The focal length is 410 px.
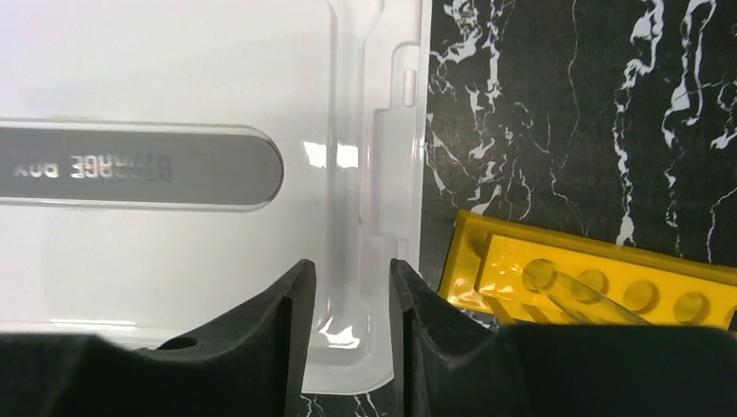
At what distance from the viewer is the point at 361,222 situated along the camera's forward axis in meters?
0.18

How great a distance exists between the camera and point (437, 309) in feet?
0.31

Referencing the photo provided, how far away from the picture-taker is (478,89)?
0.32m

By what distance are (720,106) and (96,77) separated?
0.41m

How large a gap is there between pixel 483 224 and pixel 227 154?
20.9cm

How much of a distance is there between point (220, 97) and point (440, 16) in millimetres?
208

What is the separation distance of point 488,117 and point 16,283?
12.19 inches

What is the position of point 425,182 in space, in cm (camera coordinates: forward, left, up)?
(33.1, -4.6, 2.1)

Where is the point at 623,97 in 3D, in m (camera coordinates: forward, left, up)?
(0.317, -0.198, 0.086)

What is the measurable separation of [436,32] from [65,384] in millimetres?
328

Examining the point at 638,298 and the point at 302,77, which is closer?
the point at 302,77

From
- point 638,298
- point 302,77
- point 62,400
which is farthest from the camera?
point 638,298

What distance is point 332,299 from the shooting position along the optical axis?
189 mm

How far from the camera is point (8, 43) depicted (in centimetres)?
17.3

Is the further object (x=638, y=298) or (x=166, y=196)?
(x=638, y=298)

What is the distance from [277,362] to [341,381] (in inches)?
4.41

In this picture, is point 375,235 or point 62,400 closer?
point 62,400

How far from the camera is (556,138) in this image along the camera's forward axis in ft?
1.06

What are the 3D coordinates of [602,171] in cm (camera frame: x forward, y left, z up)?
(32.5, -18.7, 3.0)

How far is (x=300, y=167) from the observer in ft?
0.59

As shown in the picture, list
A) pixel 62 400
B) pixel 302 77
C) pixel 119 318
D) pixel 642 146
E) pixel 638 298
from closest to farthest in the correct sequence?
pixel 62 400 → pixel 302 77 → pixel 119 318 → pixel 638 298 → pixel 642 146

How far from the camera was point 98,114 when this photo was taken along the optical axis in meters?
0.18

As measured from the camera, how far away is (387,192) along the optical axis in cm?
18.3
